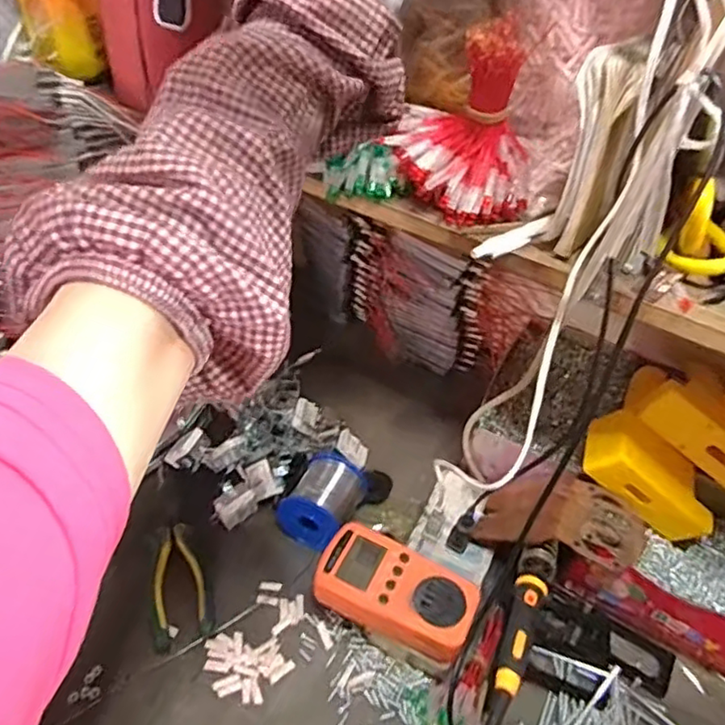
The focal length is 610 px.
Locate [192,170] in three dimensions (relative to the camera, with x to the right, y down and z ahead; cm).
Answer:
(-6.4, -7.3, 23.2)

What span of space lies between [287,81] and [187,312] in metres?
0.120

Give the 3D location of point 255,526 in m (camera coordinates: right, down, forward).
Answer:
(-0.104, 0.160, 0.597)

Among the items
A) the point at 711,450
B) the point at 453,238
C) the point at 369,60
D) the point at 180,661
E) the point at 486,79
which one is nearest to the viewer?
the point at 369,60

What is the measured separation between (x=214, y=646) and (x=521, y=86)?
1.635 ft

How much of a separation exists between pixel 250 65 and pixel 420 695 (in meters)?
0.459

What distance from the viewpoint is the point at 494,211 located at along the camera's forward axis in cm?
44.7

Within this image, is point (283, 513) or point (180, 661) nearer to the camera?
point (180, 661)

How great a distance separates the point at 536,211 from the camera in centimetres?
46.5

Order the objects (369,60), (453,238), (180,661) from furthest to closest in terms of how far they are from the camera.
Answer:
1. (180,661)
2. (453,238)
3. (369,60)

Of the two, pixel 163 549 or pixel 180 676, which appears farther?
pixel 163 549

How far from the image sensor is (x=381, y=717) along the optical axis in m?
0.477

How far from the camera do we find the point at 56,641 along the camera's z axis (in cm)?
20.1

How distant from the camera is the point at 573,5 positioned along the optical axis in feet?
1.304

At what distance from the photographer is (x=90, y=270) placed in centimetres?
22.3

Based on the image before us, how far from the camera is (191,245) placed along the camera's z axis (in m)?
0.224

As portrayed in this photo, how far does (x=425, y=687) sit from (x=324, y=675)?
3.21 inches

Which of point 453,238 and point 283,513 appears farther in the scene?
point 283,513

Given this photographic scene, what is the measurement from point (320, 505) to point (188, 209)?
1.252 feet

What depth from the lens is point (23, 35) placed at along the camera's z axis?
1.831 ft

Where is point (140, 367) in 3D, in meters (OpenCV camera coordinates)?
(-0.082, 0.002, 0.228)

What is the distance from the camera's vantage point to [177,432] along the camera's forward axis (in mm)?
631

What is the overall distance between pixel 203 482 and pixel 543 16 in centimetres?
48.9
